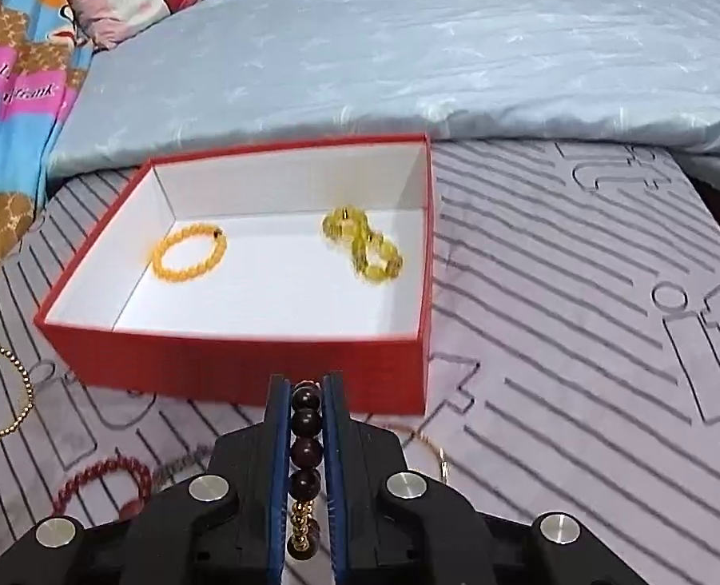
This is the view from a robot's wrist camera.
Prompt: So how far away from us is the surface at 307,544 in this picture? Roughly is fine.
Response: 11 cm

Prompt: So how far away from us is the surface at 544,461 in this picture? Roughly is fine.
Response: 23 cm

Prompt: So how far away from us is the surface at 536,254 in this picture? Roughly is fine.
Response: 33 cm

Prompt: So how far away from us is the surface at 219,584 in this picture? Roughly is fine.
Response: 6 cm

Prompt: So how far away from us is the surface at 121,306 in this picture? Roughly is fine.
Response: 34 cm

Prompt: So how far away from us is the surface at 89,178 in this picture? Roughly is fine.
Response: 51 cm

